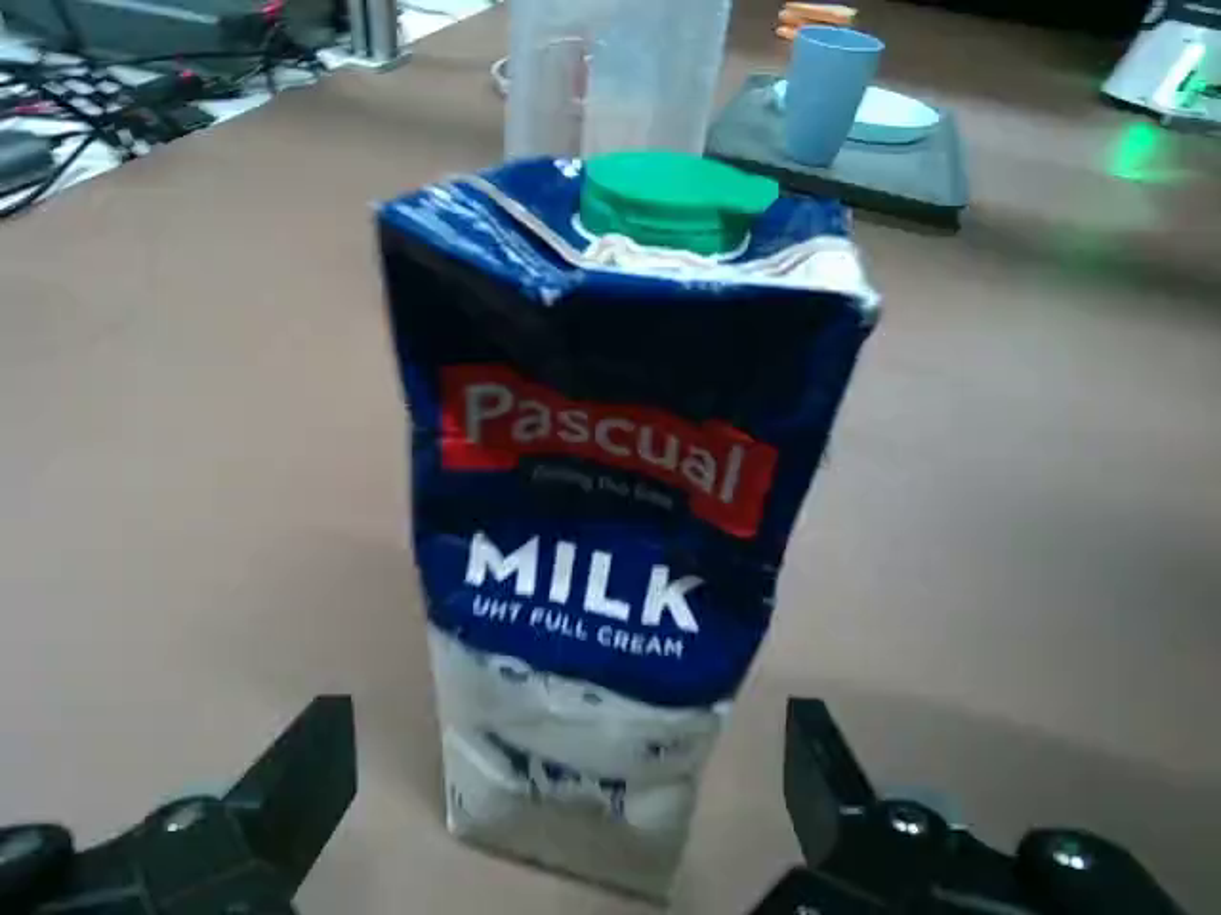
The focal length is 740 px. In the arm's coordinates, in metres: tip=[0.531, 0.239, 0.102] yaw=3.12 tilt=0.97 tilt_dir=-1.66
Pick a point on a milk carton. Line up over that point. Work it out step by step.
Milk carton: at (622, 517)
Spot straight below the gripper: (572, 729)
Gap right in the image ≈ 0.006 m
Gap up in the image ≈ 0.010 m
Image right, in the arm's axes = (cos(yaw), sin(yaw)) = (cos(3.12), sin(3.12)) = (-1.000, 0.022)
Image up, in the arm's axes = (-sin(yaw), cos(yaw)) = (-0.022, -1.000)
Move = gap right × image right + gap up × image up = 0.006 × (-1.000, 0.022) + 0.010 × (-0.022, -1.000) = (-0.006, -0.010) m
Goal = tip + move = (0.531, 0.239) + (-0.006, -0.010) = (0.525, 0.229) m
Distance to move = √((-0.006)² + (-0.010)²) = 0.012 m
Lined up already (within 0.02 m)? 0.012 < 0.02, so yes
